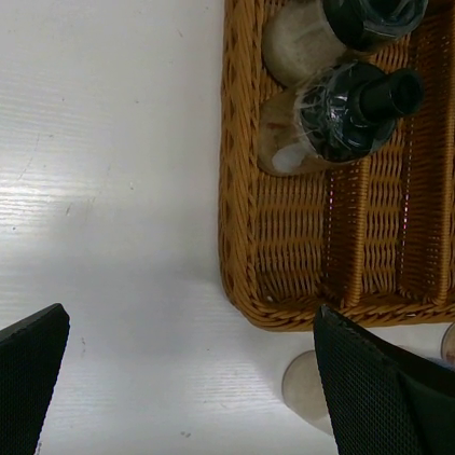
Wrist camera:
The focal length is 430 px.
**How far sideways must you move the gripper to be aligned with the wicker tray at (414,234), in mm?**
Right: 196 millimeters

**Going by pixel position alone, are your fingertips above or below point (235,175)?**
Below

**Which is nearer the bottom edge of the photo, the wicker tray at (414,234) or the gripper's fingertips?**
The gripper's fingertips

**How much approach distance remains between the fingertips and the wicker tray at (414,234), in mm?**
183 millimeters

